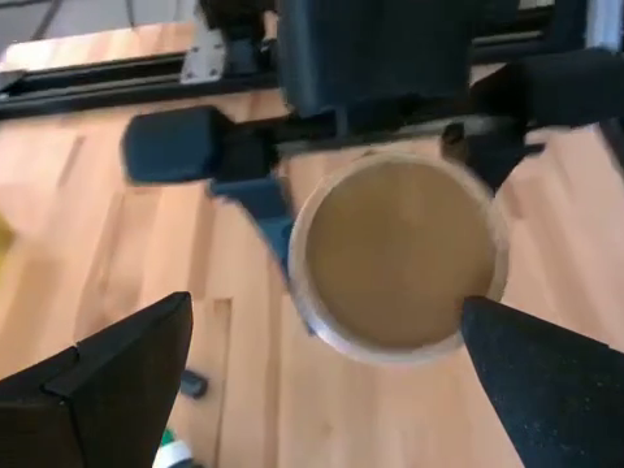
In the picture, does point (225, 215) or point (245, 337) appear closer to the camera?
point (245, 337)

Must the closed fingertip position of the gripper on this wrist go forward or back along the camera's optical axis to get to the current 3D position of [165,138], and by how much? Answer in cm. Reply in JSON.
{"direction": "forward", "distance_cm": 4.4}

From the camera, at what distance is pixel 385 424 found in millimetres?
303

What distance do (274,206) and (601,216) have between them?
0.340 meters

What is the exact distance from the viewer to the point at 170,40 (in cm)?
58.5

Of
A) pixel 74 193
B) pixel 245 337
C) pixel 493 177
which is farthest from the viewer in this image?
pixel 74 193

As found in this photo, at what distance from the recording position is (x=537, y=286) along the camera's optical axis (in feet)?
1.142

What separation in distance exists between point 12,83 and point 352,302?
634mm

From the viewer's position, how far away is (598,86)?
0.149 m

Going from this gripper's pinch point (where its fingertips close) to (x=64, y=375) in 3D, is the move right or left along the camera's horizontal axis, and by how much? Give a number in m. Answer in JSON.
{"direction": "left", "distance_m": 0.042}

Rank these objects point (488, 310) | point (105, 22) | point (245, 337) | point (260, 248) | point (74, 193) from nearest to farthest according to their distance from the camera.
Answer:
point (488, 310)
point (245, 337)
point (260, 248)
point (74, 193)
point (105, 22)

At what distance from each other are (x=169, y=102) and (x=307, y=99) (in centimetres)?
46.4

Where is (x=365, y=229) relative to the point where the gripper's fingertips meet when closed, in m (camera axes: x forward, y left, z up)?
(0.015, -0.011, 0.021)

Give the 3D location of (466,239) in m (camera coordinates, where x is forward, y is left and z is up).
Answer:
(0.121, -0.043, -0.002)

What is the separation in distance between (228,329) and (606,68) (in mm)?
300

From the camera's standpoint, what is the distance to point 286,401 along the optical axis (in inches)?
12.47

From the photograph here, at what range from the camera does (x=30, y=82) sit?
21.65 inches

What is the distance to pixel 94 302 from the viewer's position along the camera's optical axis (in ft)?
1.243

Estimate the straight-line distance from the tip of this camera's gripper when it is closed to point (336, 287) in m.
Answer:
0.014

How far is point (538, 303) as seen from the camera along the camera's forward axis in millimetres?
341

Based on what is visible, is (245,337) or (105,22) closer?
(245,337)

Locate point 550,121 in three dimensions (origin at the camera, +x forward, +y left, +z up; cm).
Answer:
(15.1, -8.3, 3.9)

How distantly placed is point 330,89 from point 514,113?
0.305 ft

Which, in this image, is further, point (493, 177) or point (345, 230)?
point (493, 177)

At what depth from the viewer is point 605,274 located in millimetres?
348

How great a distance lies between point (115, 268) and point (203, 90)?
0.810 feet

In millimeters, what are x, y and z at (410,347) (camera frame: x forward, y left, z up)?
(118, -27, -32)
